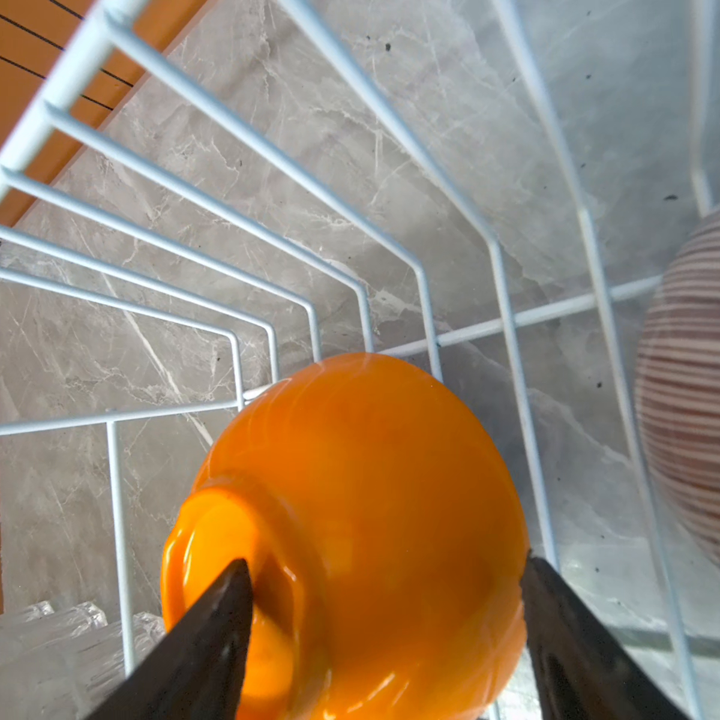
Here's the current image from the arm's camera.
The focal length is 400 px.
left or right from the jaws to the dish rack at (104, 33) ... left
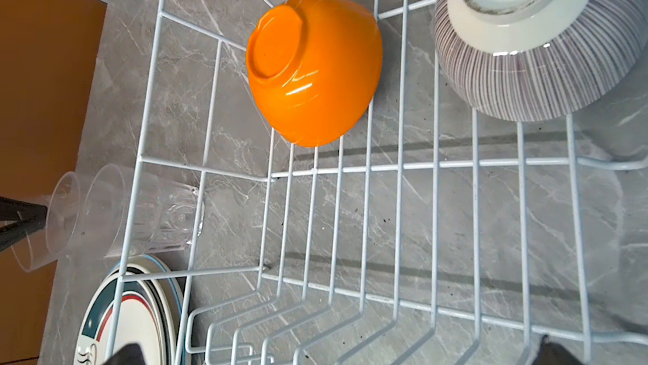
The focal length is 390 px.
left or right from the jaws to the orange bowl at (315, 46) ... left
